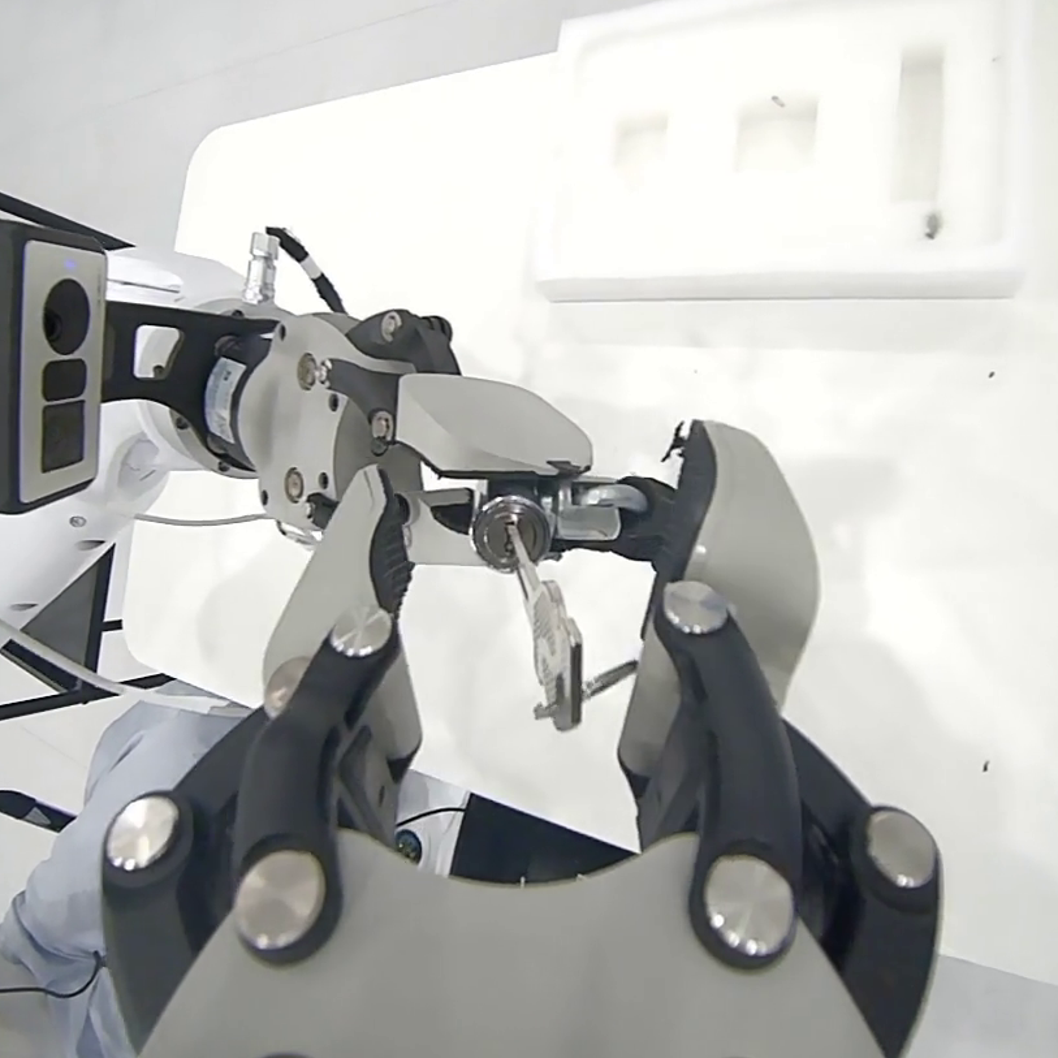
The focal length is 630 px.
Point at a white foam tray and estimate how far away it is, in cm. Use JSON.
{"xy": [976, 138], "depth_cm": 34.4}
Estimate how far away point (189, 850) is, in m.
0.066
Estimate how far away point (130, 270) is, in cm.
28.2
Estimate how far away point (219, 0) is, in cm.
168.9
